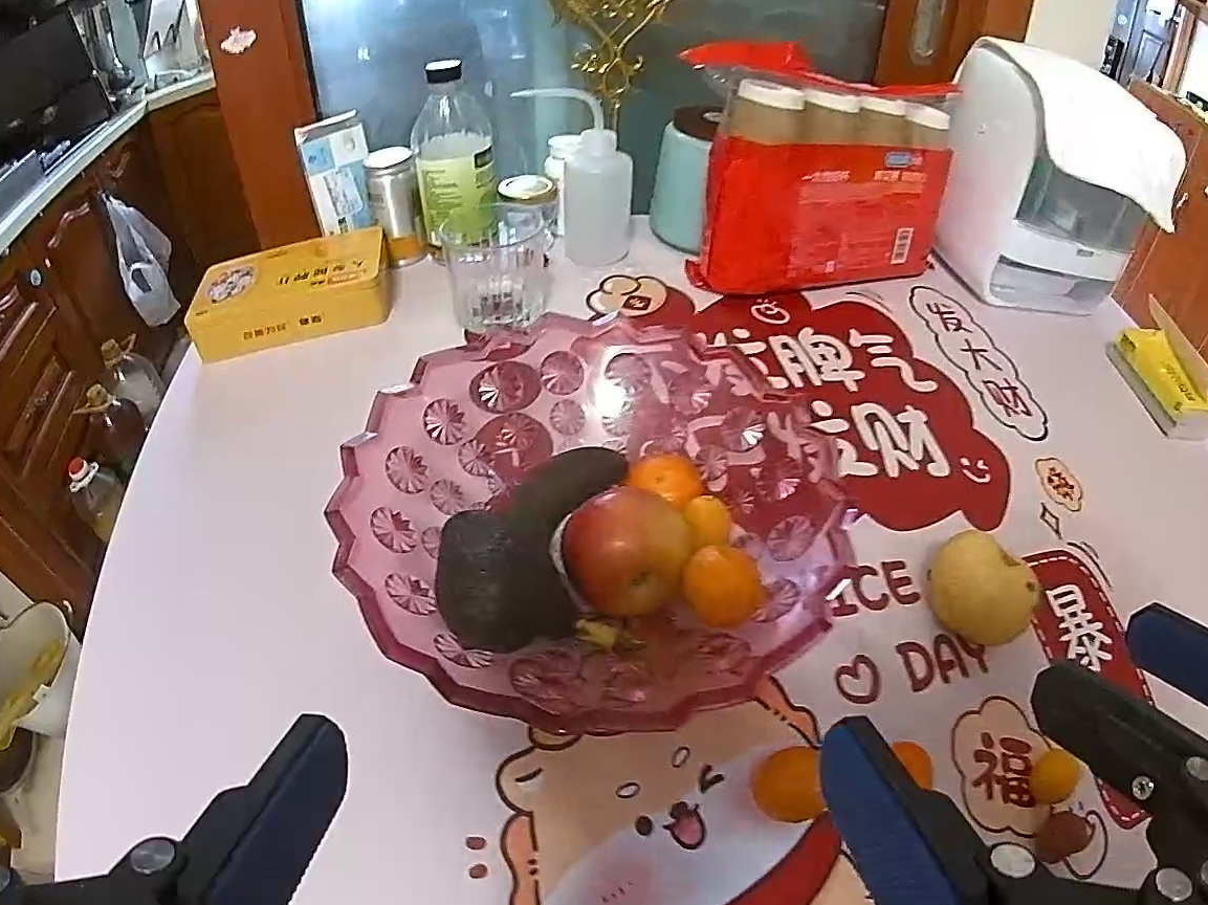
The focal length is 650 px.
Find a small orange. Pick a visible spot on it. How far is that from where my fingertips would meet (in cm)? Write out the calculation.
Where the fingertips would meet: pixel (574, 718), depth ~ 13.1 cm
Small orange: pixel (722, 579), depth ~ 30.3 cm
Ahead = object depth - fingertip depth = 30.3 - 13.1 = 17.2 cm
Right of the fingertips ~ 7.0 cm
Down from the fingertips ~ -2.1 cm
Straight-line distance = sqrt(ahead**2 + right**2 + down**2) = sqrt(17.2**2 + 7.0**2 + (-2.1)**2) = 18.7 cm
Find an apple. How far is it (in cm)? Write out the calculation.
Location: (629, 536)
Edge pixels: (605, 614), (642, 489)
Size in pixels = sqrt((642 - 605)**2 + (614 - 489)**2) = 130 px
Actual size ~ 6.7 cm
Depth = focal length * actual size / size in pixels = 650 * 6.7 / 130 = 33.5 cm
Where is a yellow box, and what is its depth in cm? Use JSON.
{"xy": [320, 286], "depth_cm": 47.8}
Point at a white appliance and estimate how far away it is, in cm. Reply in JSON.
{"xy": [1059, 158], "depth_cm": 37.2}
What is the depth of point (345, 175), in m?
0.527
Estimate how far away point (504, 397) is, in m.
0.406
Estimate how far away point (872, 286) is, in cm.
57.0
